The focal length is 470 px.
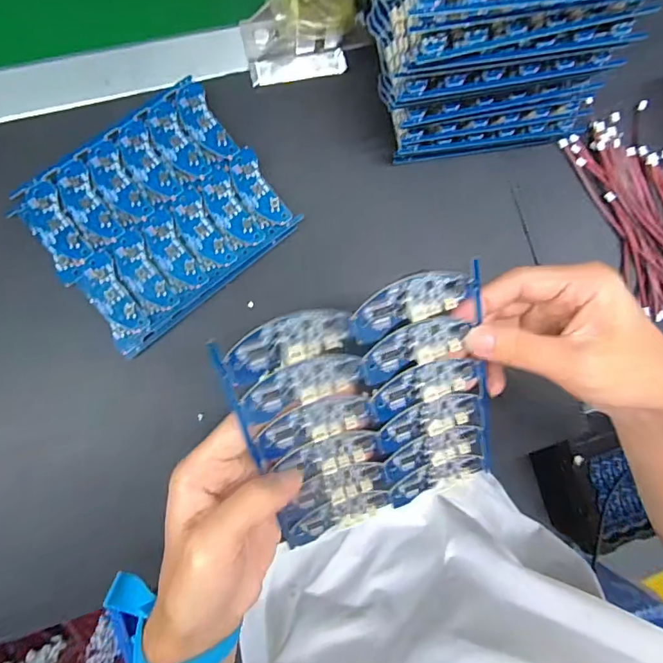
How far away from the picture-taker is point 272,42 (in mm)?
369

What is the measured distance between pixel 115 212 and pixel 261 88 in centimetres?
15.3

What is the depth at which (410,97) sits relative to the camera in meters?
0.290

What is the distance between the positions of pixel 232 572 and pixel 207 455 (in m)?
0.056

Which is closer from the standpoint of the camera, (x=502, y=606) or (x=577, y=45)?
(x=577, y=45)

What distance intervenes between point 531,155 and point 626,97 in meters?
0.107

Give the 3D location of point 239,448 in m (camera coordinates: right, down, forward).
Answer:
(-0.049, 0.062, 0.255)

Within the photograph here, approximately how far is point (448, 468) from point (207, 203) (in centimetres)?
25.4

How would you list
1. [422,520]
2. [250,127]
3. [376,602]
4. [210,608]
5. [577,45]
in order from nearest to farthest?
[210,608] → [577,45] → [250,127] → [376,602] → [422,520]

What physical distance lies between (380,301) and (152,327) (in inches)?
7.58

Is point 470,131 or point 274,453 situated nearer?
point 274,453

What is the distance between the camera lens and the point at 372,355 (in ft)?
0.805

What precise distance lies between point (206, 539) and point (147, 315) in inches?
7.08

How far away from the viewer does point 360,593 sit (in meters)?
0.434

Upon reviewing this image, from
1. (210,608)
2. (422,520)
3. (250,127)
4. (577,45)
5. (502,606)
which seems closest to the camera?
(210,608)

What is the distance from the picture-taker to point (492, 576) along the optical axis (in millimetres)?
370

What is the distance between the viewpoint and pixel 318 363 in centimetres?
24.1

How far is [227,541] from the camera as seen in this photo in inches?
8.73

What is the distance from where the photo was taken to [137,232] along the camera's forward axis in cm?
34.5

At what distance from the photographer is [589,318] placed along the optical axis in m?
0.238

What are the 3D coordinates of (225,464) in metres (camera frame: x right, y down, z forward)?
(-0.056, 0.069, 0.252)

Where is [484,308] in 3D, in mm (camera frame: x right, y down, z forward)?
(83, -13, 253)
